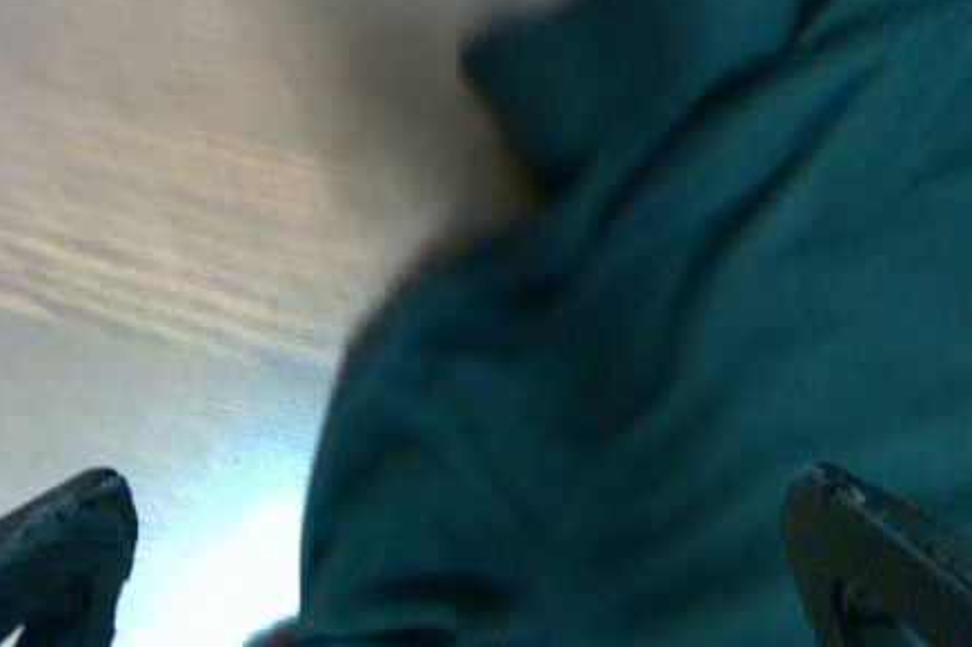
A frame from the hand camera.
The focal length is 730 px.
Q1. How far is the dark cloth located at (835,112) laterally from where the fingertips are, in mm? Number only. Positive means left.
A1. -159

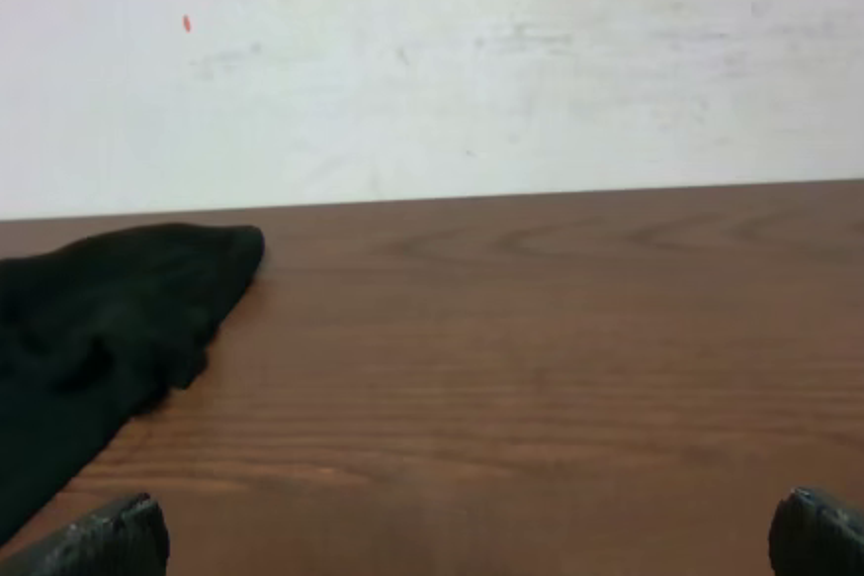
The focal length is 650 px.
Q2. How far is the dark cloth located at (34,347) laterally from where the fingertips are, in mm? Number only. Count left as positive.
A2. 258

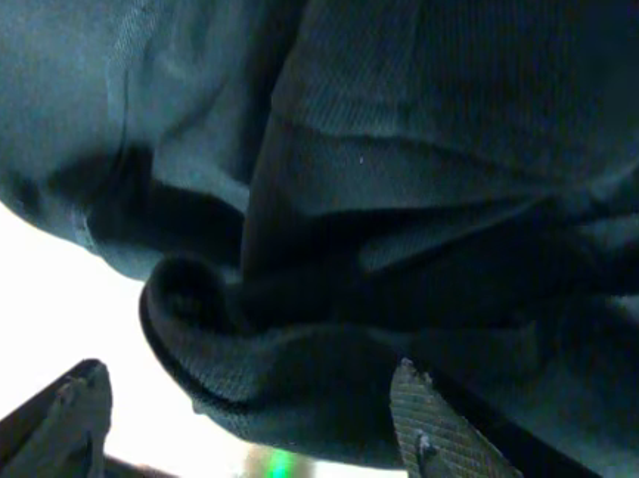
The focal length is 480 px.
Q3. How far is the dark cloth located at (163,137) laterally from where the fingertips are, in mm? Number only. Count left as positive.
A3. 29

